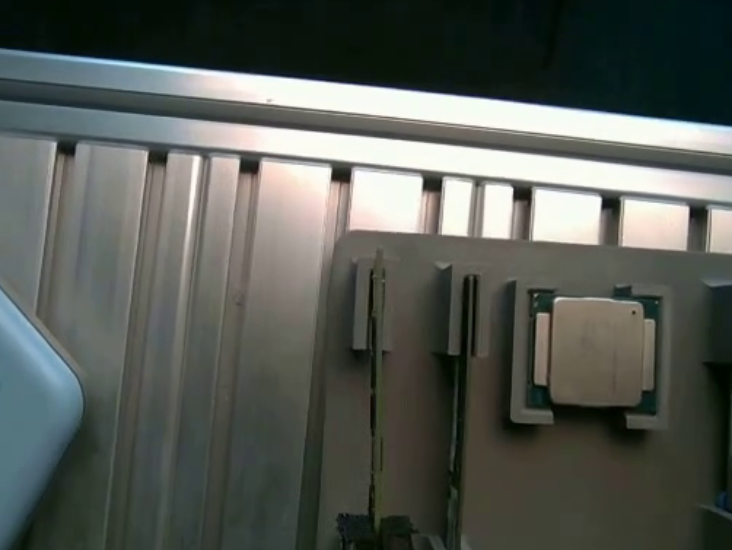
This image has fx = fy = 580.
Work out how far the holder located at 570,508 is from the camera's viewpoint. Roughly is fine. 233 mm
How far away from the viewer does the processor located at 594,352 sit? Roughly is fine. 227 mm
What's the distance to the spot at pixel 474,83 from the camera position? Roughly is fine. 1169 mm
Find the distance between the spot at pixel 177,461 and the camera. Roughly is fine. 235 mm
